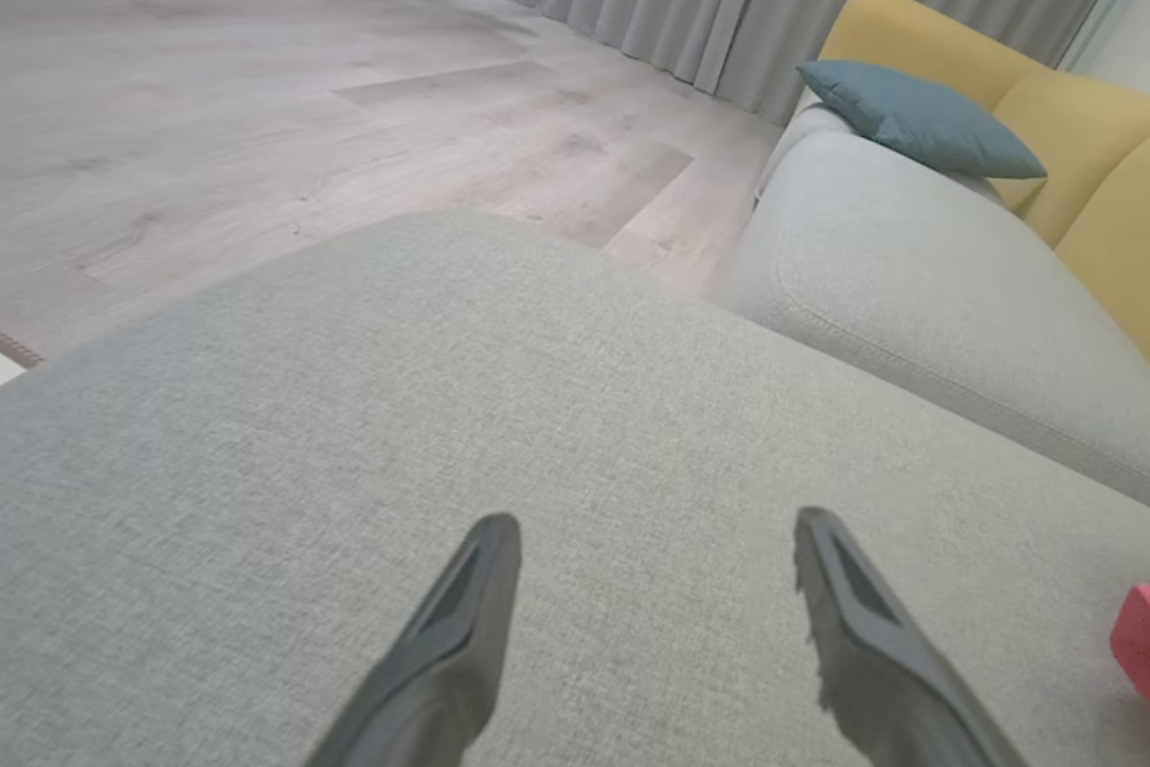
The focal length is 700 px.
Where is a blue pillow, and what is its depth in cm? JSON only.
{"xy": [903, 110], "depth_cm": 152.1}
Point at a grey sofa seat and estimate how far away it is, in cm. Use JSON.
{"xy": [885, 264], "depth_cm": 72.0}
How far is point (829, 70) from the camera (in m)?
1.71
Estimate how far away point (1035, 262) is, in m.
1.06
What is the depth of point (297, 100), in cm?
142.9
